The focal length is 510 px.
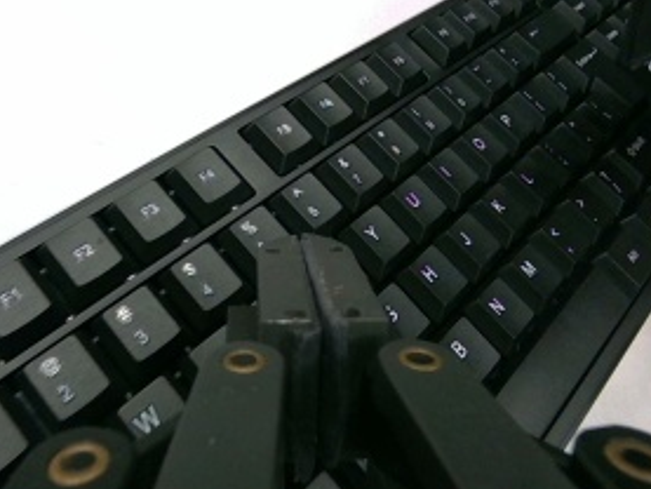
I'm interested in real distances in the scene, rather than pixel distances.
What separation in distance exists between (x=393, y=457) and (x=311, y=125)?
0.107 m

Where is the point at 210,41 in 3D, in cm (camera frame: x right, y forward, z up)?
(-4.3, 18.5, 7.6)

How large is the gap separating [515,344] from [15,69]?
0.172m

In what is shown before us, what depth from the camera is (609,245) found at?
0.571 ft

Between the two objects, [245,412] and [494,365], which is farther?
[494,365]

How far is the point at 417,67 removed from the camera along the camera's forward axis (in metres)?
0.178

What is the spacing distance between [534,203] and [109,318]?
0.433 feet

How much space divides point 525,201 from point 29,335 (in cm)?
14.5

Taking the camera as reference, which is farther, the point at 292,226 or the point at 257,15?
the point at 257,15

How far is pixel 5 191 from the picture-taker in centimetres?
13.2

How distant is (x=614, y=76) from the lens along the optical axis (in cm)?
21.9

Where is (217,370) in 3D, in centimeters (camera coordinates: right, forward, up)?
(-1.4, 6.4, -1.6)

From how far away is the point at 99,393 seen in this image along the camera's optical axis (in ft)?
0.325

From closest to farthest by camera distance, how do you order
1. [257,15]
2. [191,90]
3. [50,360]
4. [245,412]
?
[245,412] < [50,360] < [191,90] < [257,15]

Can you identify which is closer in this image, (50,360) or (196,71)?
(50,360)

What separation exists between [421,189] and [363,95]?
0.035 metres

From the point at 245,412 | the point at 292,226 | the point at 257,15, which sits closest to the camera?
the point at 245,412

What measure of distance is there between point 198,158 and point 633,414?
153mm

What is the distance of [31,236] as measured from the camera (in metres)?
0.110

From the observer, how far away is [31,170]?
0.452 ft

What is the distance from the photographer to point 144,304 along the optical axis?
110mm

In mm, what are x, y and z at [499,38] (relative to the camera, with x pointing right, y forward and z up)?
(68, 211, 82)

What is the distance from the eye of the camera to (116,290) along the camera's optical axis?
0.367 feet
